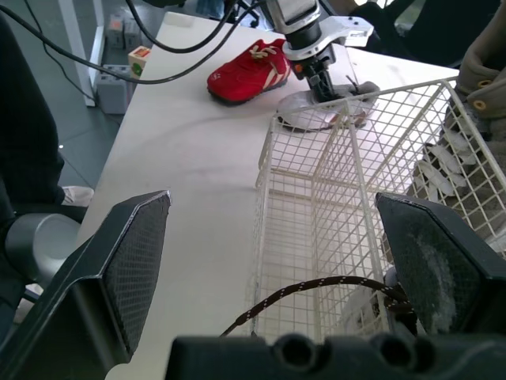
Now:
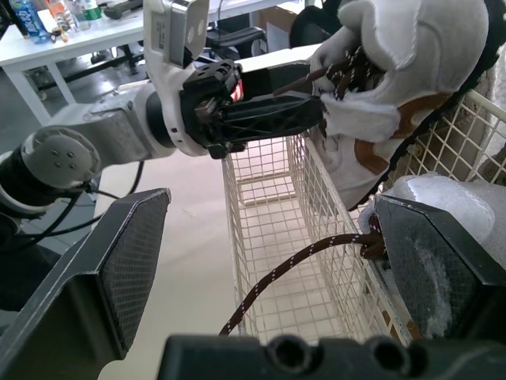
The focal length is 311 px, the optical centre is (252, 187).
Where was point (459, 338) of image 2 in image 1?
on the gripper
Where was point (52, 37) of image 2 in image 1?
out of view
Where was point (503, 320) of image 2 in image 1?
on the gripper
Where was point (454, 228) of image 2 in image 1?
on the gripper
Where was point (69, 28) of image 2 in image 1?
out of view
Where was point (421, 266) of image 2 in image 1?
on the gripper
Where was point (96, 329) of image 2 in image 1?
on the gripper
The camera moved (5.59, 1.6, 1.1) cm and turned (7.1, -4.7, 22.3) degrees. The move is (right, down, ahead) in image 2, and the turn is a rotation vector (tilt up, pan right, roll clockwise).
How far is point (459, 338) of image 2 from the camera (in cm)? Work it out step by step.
Same point in image 1: it moves with the camera, so can't triangulate
Depth: about 6.4 cm
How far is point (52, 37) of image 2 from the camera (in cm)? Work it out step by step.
Same point in image 1: out of view, so can't triangulate
Depth: about 99.6 cm
